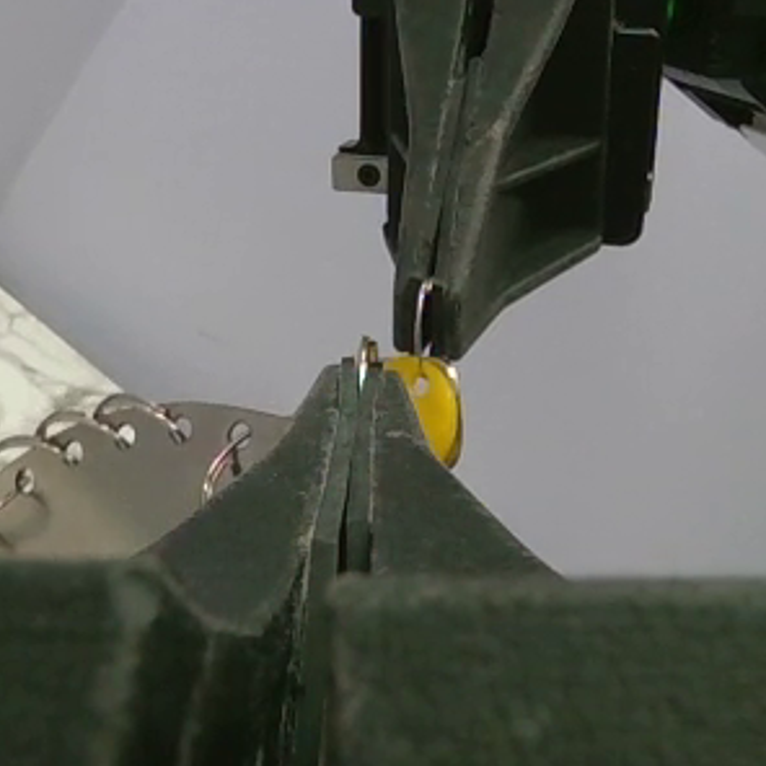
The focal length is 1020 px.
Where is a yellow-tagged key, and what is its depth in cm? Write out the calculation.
Position in the image: (430, 376)
Edges: (412, 356), (462, 444)
Size in the image = √((462 - 412)² + (444 - 356)²) = 101 px
Actual size ≈ 1.7 cm
Distance = focal length × actual size / size in the image = 1020 × 1.7 / 101 = 17.2 cm
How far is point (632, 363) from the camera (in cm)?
82.2
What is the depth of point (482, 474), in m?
0.85
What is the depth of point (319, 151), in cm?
90.4
